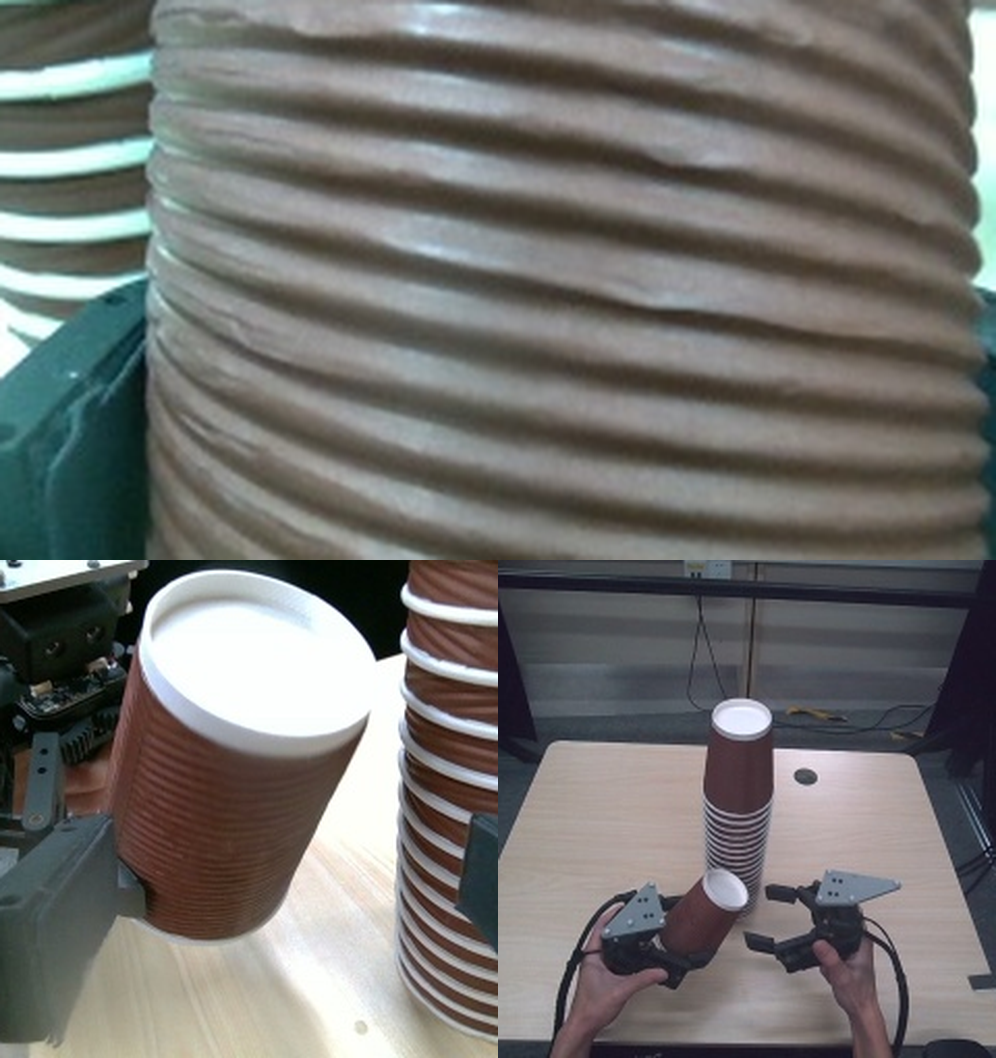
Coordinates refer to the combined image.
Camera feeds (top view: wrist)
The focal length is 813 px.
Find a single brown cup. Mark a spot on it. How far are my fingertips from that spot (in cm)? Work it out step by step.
Where the fingertips would meet: pixel (527, 312), depth ≈ 11.4 cm
Single brown cup: pixel (562, 274), depth ≈ 5.2 cm
Forward = object depth - fingertip depth = 5.2 - 11.4 = -6.2 cm
Right of the fingertips ≈ -0.3 cm
Down from the fingertips ≈ -0.6 cm
Straight-line distance = √(forward² + right² + down²) = √((-6.2)² + (-0.3)² + (-0.6)²) = 6.2 cm
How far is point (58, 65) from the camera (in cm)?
11.8
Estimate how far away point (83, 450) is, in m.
0.067
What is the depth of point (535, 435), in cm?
5.2
